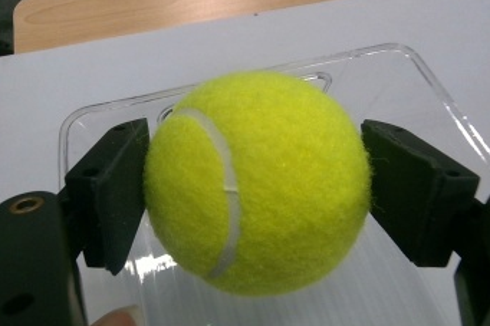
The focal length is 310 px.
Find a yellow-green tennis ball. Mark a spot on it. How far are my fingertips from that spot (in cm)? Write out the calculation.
Where the fingertips would meet: at (248, 154), depth ≈ 10.8 cm
Yellow-green tennis ball: at (257, 168), depth ≈ 7.9 cm
Forward = object depth - fingertip depth = 7.9 - 10.8 = -2.9 cm
Right of the fingertips ≈ 0.1 cm
Down from the fingertips ≈ 0.5 cm
Straight-line distance = √(forward² + right² + down²) = √((-2.9)² + 0.1² + 0.5²) = 2.9 cm
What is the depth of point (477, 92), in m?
0.232
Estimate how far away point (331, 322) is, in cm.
16.2
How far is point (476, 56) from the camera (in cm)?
24.8
